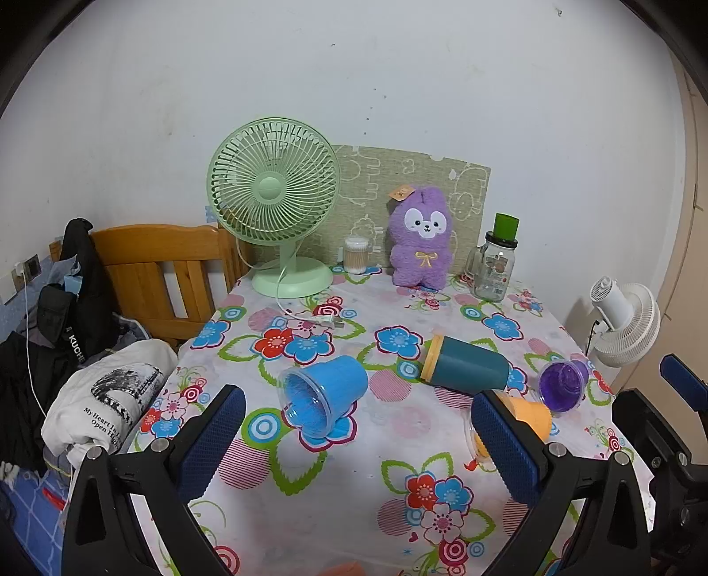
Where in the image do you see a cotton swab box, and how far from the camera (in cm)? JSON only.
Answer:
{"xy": [356, 255], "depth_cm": 60.3}

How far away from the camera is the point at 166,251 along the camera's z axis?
1.938 feet

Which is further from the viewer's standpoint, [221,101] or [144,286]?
[144,286]

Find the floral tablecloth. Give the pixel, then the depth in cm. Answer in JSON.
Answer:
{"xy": [354, 488], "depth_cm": 21.6}

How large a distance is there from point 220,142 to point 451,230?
576 millimetres

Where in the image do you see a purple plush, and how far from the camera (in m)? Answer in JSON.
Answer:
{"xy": [423, 237], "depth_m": 0.529}

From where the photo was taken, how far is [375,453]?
251mm

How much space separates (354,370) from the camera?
0.283m

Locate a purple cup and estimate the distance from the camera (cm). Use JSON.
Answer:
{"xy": [564, 383], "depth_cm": 29.8}

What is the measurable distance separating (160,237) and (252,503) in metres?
0.676

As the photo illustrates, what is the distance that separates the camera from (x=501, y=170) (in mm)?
530

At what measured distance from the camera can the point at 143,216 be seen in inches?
22.08

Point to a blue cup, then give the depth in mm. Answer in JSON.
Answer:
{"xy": [325, 392], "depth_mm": 242}

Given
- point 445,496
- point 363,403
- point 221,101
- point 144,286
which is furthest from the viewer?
point 144,286

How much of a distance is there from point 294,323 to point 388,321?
15.9 centimetres

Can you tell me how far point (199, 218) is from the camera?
1.910 feet

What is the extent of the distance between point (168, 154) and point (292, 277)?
1.587ft

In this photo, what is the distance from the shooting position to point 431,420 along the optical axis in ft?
0.950

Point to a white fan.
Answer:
[626,321]

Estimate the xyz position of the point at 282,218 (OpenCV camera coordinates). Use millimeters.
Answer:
(-115, -143, 401)

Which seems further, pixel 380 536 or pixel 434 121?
pixel 434 121

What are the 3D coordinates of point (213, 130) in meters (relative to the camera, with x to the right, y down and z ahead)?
(-0.338, -0.422, 0.474)

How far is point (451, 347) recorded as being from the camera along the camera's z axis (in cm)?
31.9
